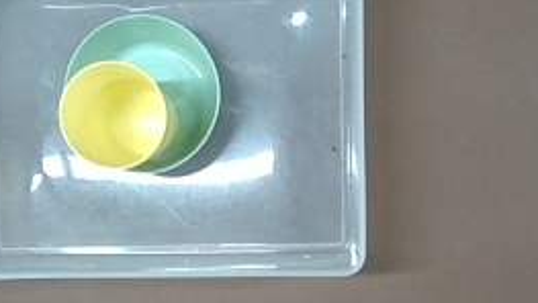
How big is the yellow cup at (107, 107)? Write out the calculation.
Actual size ≈ 7.8 cm
Endpoints: (80, 70), (147, 160)
Size in the image = √((147 − 80)² + (160 − 70)²) = 112 px
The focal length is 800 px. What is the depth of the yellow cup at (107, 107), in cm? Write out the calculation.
Depth = focal length × actual size ÷ size in the image = 800 × 7.8 ÷ 112 = 55.7 cm
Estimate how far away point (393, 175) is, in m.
0.64
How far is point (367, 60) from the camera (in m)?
0.64
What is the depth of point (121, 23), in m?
0.62
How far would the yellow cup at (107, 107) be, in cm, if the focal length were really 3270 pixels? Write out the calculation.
Depth = focal length × actual size ÷ size in the image = 3270 × 7.8 ÷ 112 = 227.7 cm
